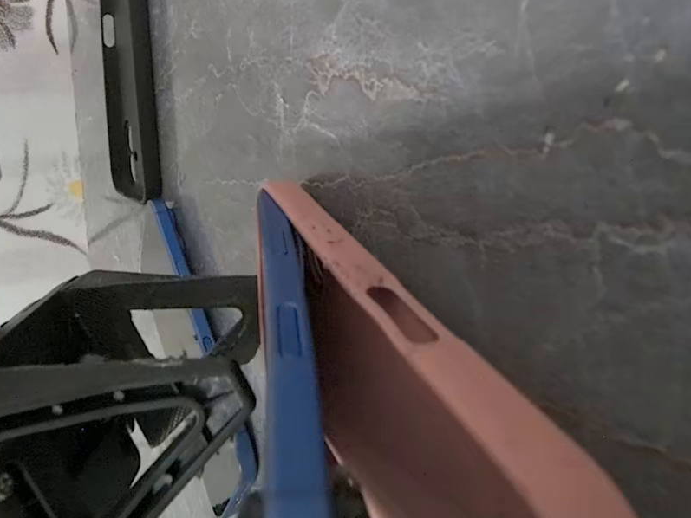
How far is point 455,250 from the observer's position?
131mm

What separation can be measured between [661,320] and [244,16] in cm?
16.3

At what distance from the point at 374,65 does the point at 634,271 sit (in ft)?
0.25

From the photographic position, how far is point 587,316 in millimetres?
106

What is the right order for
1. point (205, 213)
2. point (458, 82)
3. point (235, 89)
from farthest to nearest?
1. point (205, 213)
2. point (235, 89)
3. point (458, 82)

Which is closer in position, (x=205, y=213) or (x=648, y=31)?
(x=648, y=31)

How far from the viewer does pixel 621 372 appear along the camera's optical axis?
103 mm

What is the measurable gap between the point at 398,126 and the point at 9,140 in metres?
0.58

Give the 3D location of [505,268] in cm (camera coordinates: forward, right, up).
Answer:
(12.0, 3.1, -0.1)

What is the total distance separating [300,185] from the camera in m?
0.19

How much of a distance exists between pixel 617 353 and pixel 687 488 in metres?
0.02

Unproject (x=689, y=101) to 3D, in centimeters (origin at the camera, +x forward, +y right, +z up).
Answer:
(8.5, 4.8, 2.1)

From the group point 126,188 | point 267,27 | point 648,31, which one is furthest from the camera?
point 126,188

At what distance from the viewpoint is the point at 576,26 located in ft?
0.32

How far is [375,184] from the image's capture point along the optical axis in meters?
0.15

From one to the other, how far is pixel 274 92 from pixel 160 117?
5.67 inches

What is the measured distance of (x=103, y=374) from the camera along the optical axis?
155mm

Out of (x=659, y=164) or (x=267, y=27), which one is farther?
(x=267, y=27)

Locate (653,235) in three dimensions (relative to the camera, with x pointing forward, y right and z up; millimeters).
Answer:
(93, 47, 4)

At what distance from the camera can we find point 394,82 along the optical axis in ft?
0.45

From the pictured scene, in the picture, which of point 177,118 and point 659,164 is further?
point 177,118

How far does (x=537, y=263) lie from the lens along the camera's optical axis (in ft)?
0.37
